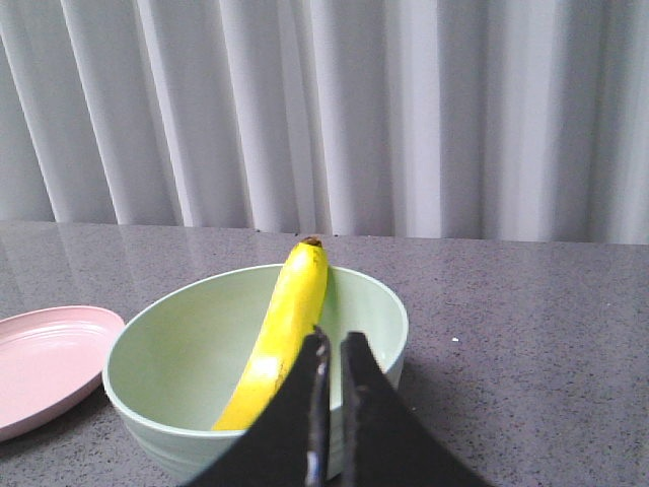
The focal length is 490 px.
In camera coordinates, the spot at column 437, row 249 has a depth of 670 millimeters.
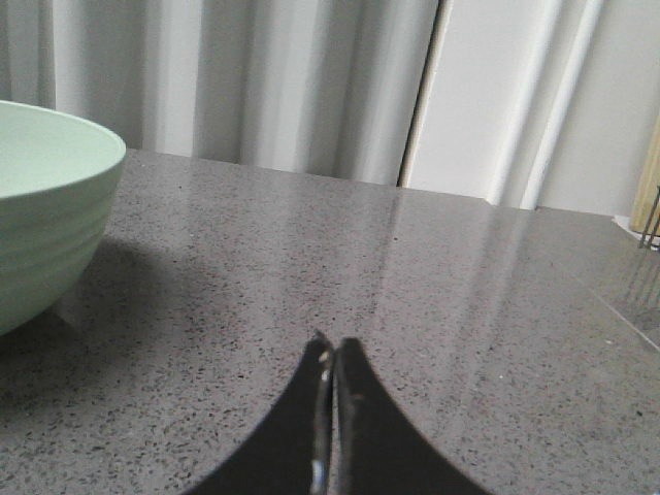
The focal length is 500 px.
In camera coordinates, the green bowl located at column 40, row 205 has a depth of 193 millimeters.
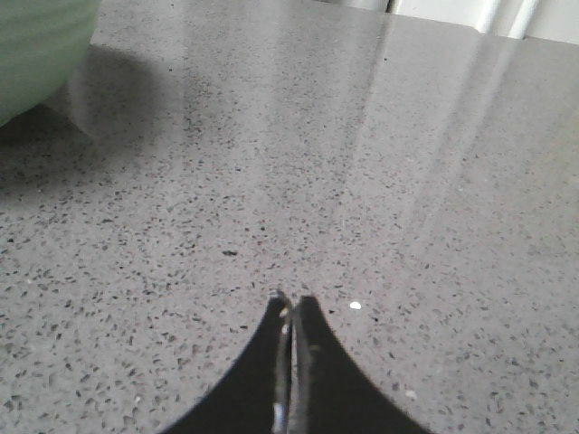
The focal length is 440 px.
In camera coordinates, the spot at column 110, row 412 has a depth of 129 millimeters.
